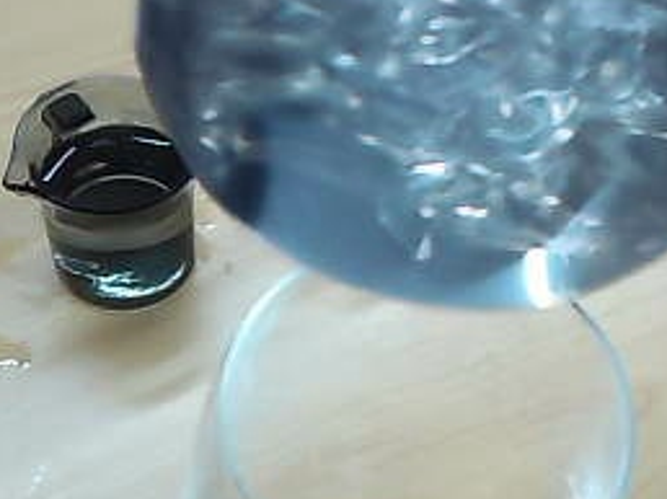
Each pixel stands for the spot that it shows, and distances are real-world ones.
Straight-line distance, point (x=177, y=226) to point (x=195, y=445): 7.4 centimeters.
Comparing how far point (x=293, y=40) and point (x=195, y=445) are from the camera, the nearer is point (x=293, y=40).
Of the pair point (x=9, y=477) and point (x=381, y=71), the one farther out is point (x=9, y=477).
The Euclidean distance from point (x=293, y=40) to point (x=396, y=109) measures 1.8 centimeters.
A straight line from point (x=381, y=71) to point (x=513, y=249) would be 3.4 centimeters long.
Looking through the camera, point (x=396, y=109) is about 17.6 centimeters away.
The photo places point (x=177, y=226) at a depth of 40.3 centimeters.
